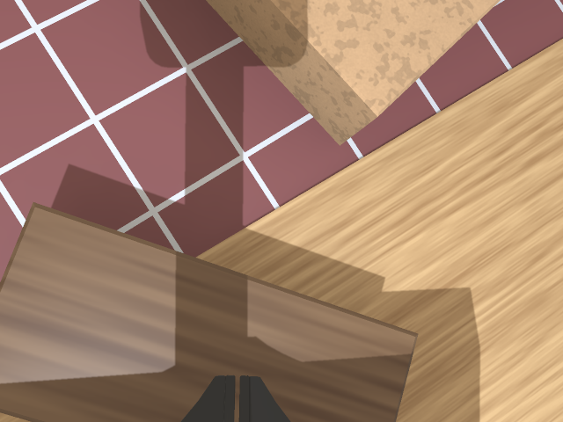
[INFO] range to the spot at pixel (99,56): 180mm.
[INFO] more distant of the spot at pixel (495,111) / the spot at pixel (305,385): The spot at pixel (495,111).
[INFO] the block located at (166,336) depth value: 134mm.
